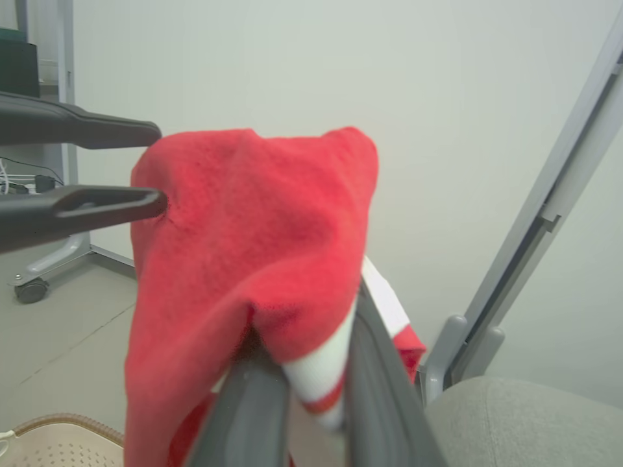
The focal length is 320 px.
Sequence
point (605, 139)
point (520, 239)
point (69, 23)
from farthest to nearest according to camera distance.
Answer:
point (69, 23)
point (520, 239)
point (605, 139)

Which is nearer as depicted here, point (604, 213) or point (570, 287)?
point (604, 213)

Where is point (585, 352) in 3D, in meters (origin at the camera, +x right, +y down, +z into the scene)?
(0.567, 0.247, 0.624)

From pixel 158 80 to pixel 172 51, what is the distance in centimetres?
6.8

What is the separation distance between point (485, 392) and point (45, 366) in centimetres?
78.2

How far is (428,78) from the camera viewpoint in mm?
524

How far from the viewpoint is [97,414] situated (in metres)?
0.567

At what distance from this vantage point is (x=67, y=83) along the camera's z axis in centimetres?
69.9

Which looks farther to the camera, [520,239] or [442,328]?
[442,328]

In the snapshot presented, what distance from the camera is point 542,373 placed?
2.194ft

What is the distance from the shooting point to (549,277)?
59.0 cm

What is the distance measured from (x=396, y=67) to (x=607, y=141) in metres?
0.366

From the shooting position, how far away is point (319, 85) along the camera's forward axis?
22.57 inches

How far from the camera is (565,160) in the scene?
515mm

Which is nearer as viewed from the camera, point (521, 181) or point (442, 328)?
point (521, 181)

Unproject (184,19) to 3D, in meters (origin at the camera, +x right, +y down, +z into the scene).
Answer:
(-0.239, -0.404, 0.590)

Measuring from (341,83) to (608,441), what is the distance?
608 mm

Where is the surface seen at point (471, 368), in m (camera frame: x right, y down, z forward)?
(0.356, 0.301, 0.696)

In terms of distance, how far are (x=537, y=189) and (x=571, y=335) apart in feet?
1.064

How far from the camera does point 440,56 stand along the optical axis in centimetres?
50.8

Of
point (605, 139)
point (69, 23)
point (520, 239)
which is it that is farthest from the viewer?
point (69, 23)

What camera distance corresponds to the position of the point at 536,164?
0.528 meters

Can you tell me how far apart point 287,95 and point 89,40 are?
17.71 inches
